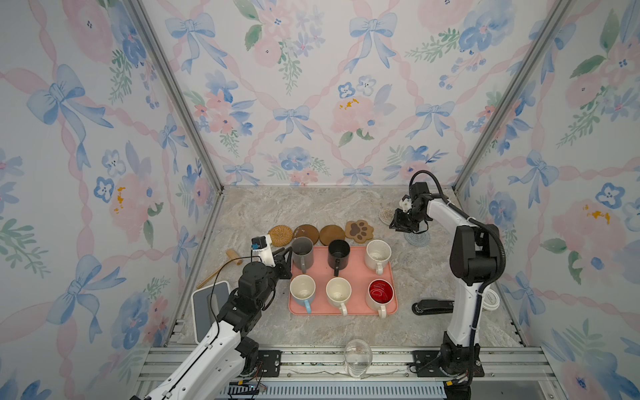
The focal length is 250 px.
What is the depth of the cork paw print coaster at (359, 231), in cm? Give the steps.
Actual size ≈ 12.0 cm
Endpoints: (345, 231), (373, 231)
Size in the image = 373 - 345 = 28 px
Distance from the camera = focal length * actual size / size in the image = 250 * 12.0 / 28 = 107.1 cm
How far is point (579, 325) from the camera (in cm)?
66.4
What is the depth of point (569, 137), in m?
0.697
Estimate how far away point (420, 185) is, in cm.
86.3
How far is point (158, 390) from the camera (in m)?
0.437
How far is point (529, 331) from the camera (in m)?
0.834
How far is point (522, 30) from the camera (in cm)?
76.5
